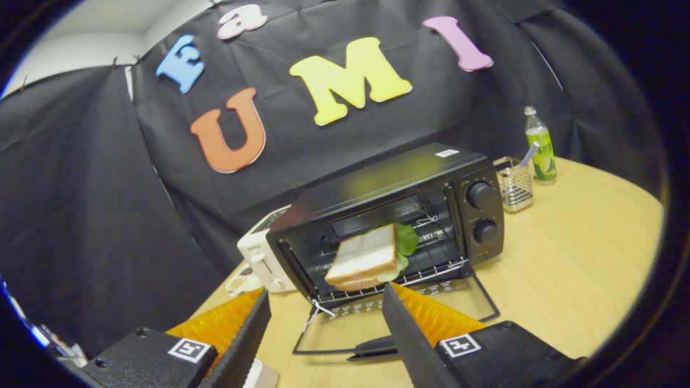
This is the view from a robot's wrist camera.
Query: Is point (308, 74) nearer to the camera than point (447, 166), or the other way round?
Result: point (447, 166)
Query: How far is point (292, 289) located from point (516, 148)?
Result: about 88.9cm
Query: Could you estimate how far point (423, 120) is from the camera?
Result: about 69.3cm
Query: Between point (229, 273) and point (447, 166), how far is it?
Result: about 95.0cm
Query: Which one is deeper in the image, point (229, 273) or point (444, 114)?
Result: point (229, 273)
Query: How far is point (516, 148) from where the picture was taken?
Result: about 68.1cm
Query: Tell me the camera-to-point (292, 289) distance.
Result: about 45.6cm
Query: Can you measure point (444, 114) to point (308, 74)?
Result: about 48.2cm
